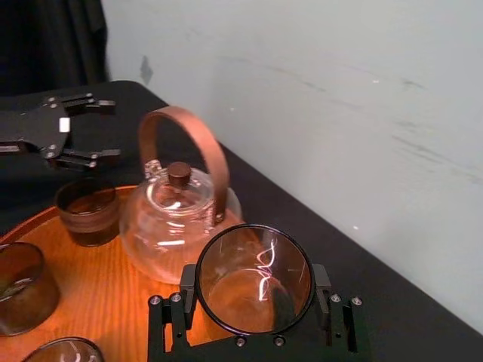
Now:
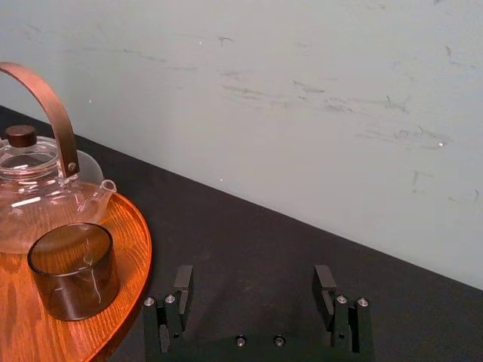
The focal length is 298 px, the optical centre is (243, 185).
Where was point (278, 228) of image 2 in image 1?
[419, 315]
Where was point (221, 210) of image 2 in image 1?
[352, 270]
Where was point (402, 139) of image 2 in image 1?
out of view
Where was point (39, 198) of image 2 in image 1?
[183, 242]
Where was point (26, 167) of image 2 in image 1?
[178, 207]
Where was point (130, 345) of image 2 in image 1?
out of view
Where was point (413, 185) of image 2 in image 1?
out of view
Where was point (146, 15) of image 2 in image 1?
[315, 38]
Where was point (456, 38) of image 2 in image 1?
out of view
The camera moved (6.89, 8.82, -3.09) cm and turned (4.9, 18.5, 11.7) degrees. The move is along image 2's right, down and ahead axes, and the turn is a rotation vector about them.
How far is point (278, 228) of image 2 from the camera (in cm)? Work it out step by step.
In image 1: (419, 315)
Lens distortion: small
With the camera's turn undone = (419, 315) rotated by (-4.9, -18.5, -11.7) degrees = (333, 301)
Shift in y = 301 - 228 = 73 px
Pixels from centre = 301 - 185 = 116 px
Depth = (focal length * move down - pixels from centre * move ahead) / shift = (298 * 8.82 - 116 * (-3.09)) / 73 = (2628.36 - (-358.44)) / 73 = 2986.8 / 73 = 40.9 cm
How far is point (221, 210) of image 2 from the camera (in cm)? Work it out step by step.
In image 1: (352, 270)
Lens distortion: small
With the camera's turn undone = (352, 270) rotated by (-4.9, -18.5, -11.7) degrees = (270, 278)
Shift in y = 278 - 210 = 68 px
Pixels from centre = 278 - 185 = 93 px
Depth = (focal length * move down - pixels from centre * move ahead) / shift = (298 * 8.82 - 93 * (-3.09)) / 68 = (2628.36 - (-287.37)) / 68 = 2915.73 / 68 = 42.9 cm
